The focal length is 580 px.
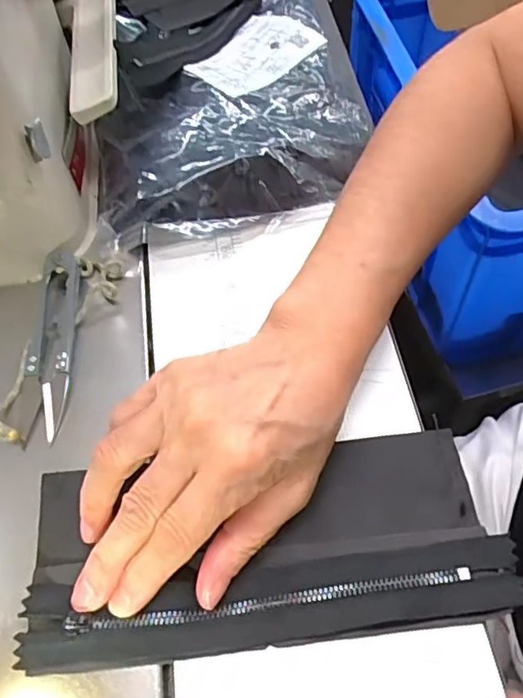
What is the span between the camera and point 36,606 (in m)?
0.224

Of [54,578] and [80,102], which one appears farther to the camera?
[80,102]

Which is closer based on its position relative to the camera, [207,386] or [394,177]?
[207,386]

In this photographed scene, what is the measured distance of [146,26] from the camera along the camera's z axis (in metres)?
0.383

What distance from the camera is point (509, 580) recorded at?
0.726ft

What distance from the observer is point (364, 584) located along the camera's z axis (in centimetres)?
22.6

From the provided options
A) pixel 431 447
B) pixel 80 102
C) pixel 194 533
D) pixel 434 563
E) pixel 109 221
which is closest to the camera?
pixel 194 533

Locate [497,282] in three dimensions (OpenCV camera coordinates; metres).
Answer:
(0.188, -0.053, 0.463)

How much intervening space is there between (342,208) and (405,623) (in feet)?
0.603

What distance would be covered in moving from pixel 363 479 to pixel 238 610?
7.4cm

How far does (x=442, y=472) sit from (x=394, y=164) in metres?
0.146

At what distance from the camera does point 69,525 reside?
245 mm

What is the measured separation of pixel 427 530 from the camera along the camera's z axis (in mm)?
237

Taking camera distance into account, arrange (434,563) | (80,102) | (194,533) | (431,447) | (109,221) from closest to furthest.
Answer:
(194,533), (434,563), (431,447), (80,102), (109,221)

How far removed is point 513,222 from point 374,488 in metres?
0.251

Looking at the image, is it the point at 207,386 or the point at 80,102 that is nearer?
the point at 207,386

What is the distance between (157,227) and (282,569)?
18.8 centimetres

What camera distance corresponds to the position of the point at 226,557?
0.728ft

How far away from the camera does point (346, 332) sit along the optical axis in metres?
0.252

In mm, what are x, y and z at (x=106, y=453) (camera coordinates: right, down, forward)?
(-59, 40, 219)

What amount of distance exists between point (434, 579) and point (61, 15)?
1.175 ft

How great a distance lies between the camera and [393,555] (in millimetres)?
232

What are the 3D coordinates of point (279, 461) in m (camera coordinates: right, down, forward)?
(0.007, 0.042, 0.215)
